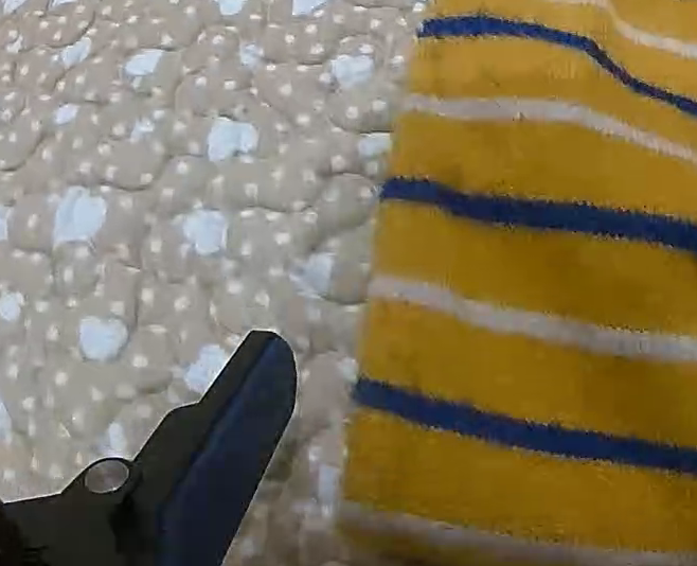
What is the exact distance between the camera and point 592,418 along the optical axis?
0.11 m

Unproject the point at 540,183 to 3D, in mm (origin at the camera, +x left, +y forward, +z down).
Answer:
(-36, 118, -18)

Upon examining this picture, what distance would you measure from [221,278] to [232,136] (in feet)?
0.14

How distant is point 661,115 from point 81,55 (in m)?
0.18

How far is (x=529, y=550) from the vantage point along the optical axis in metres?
0.11

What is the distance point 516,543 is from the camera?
0.367 ft

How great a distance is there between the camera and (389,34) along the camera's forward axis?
0.19m

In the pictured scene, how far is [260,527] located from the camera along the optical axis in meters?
0.14

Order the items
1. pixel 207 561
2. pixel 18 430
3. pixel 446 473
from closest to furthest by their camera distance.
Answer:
1. pixel 207 561
2. pixel 446 473
3. pixel 18 430

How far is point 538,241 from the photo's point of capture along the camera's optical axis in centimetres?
11.7

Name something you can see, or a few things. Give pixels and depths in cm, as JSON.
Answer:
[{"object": "beige dotted bedspread", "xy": [159, 108], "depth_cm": 18.4}]

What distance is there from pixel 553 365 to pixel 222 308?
8.2cm

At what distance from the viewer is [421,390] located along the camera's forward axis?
0.12 m

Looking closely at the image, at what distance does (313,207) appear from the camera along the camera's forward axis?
167 millimetres

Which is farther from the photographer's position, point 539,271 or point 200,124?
point 200,124

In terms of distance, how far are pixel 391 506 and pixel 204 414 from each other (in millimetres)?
39

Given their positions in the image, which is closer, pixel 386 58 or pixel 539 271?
pixel 539 271

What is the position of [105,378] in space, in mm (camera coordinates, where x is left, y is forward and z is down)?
(62, 156, 25)
